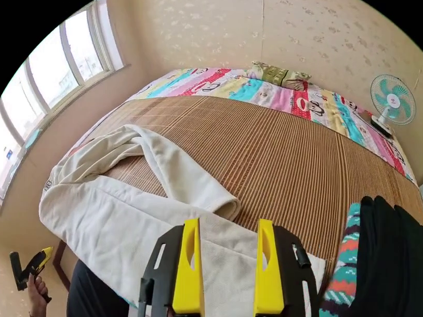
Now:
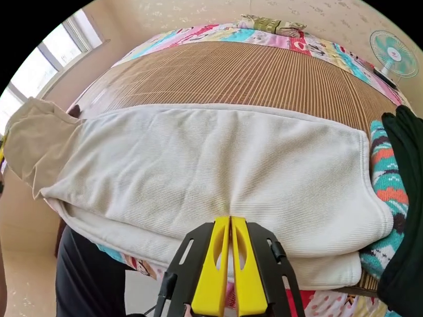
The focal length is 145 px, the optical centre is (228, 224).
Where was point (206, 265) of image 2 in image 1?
moved
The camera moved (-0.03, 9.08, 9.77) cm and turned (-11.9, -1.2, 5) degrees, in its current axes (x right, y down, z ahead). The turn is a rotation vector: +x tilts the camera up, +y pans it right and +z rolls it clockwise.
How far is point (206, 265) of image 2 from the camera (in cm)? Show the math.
Match in image 1: it moved, so can't triangulate
Estimated depth ~ 7.9 cm
